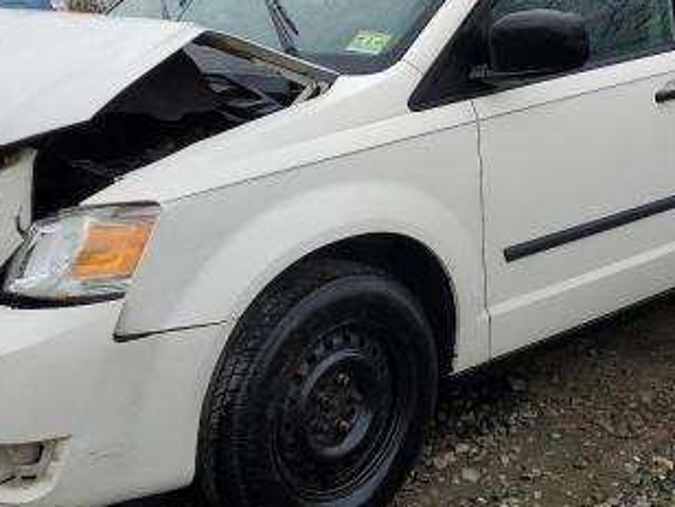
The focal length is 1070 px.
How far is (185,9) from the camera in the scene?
3.61 meters

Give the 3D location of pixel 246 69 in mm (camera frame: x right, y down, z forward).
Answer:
(-253, -513, 2975)

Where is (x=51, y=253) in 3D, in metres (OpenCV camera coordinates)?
(-0.64, 0.00, 2.43)

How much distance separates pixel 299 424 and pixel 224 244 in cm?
52

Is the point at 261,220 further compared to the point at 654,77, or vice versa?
the point at 654,77

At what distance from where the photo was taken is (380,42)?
115 inches

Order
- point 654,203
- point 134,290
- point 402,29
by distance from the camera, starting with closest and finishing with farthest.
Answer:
point 134,290 → point 402,29 → point 654,203

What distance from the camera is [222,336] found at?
8.23 ft

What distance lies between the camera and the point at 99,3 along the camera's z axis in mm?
14902

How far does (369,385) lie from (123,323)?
0.77 m

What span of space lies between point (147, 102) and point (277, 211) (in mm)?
443

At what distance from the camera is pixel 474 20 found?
2945mm

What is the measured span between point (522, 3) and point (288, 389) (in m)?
1.32

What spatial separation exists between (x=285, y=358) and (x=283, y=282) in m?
0.19

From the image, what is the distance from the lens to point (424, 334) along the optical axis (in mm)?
2892

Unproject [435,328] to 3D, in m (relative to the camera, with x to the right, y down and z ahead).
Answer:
(0.28, 0.21, 3.05)

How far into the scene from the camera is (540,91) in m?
3.07

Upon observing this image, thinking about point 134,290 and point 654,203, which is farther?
point 654,203

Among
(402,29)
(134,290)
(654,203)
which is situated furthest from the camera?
(654,203)

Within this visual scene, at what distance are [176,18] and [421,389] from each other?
1.52 m

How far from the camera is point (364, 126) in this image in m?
2.73

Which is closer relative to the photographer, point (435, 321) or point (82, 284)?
point (82, 284)

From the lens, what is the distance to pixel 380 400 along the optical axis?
2906 millimetres
